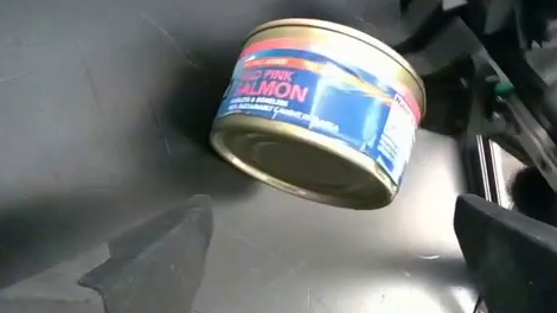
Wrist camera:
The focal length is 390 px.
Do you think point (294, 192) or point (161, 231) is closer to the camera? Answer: point (161, 231)
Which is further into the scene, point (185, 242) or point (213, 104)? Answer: point (213, 104)
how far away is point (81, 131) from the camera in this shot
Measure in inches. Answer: 5.4
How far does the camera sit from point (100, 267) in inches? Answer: 2.6
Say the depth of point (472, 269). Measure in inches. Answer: 3.8
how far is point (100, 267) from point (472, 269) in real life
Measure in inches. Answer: 3.4
